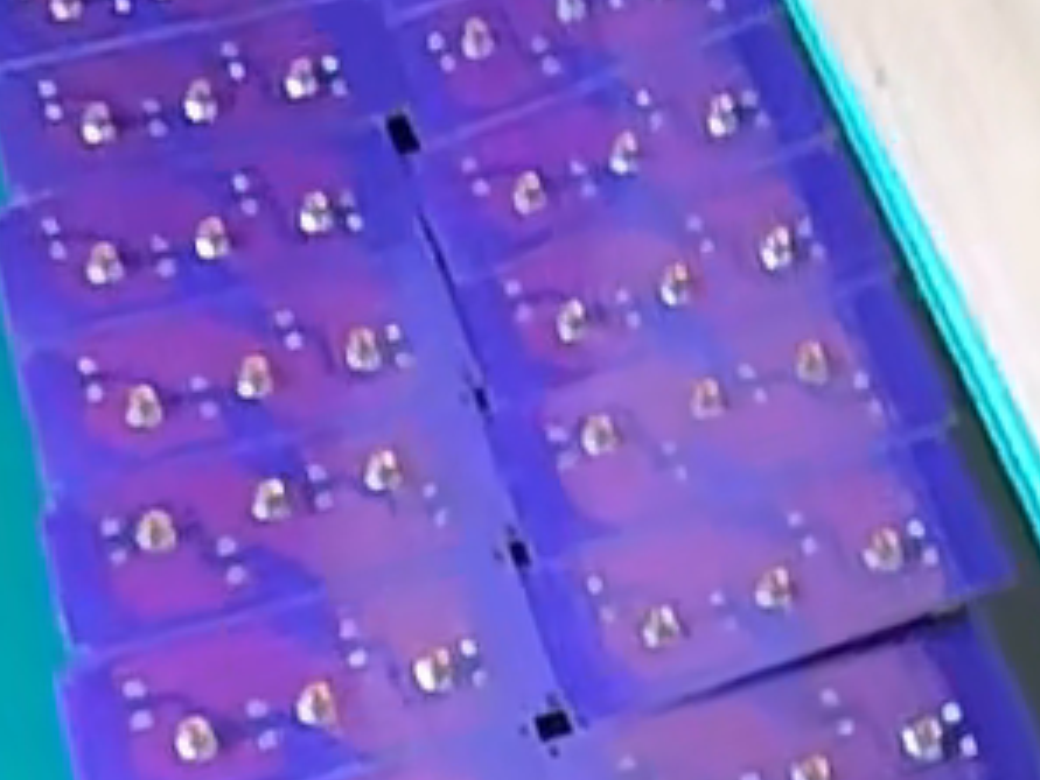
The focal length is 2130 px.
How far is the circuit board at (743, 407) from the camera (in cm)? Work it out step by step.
Opposite edges: (505, 496), (931, 356)
Physical size: about 13.9 cm
Size in pixels = sqrt((931 - 505)^2 + (496 - 356)^2) = 448 px
Distance from the camera = focal length * physical size / size in pixels = 2130 * 13.9 / 448 = 66.1 cm
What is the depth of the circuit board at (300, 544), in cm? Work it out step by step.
Opposite edges: (50, 574), (489, 468)
Physical size: about 13.7 cm
Size in pixels = sqrt((489 - 50)^2 + (574 - 468)^2) = 452 px
Distance from the camera = focal length * physical size / size in pixels = 2130 * 13.7 / 452 = 64.6 cm
